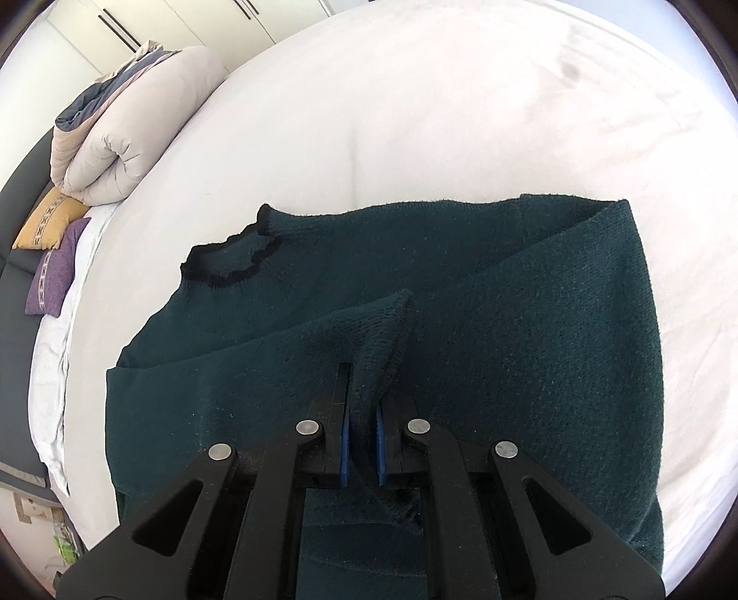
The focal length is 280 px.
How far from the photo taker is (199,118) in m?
0.675

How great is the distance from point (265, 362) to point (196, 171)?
0.458 meters

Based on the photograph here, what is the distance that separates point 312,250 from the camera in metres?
0.215

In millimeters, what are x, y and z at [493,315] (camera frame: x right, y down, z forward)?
(70, 9, 141)

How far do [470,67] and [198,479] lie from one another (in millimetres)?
449

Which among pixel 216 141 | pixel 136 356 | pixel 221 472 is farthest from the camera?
pixel 216 141

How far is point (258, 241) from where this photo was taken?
0.247 metres

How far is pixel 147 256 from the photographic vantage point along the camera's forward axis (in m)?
0.403

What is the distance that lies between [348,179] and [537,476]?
267 mm

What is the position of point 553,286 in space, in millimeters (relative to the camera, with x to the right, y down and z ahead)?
(104, -6, 129)

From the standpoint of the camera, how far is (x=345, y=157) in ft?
0.902

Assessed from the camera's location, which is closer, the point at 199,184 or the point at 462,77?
the point at 462,77

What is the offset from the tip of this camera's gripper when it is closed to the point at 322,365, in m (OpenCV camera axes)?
(-0.025, 0.005, 0.046)

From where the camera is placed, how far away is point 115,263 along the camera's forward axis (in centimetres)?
49.8

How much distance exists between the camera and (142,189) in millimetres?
620

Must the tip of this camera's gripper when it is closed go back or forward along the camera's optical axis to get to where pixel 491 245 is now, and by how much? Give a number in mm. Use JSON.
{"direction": "forward", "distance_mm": 30}

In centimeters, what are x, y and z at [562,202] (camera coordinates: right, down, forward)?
(12.2, -5.8, 13.6)

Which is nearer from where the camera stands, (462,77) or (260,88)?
(462,77)

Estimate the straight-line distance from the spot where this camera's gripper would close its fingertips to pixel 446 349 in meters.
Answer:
0.049

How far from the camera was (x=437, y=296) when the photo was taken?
15.9cm

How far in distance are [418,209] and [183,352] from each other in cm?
24.9

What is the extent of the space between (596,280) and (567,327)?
0.101ft

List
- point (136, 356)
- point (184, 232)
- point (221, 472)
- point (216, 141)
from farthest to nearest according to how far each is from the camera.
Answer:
point (216, 141) > point (184, 232) > point (136, 356) > point (221, 472)

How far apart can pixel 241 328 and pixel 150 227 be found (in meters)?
0.436

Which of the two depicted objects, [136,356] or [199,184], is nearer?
[136,356]

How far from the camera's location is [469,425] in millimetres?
128

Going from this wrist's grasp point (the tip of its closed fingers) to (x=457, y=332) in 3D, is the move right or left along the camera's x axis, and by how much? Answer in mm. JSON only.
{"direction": "right", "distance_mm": 51}
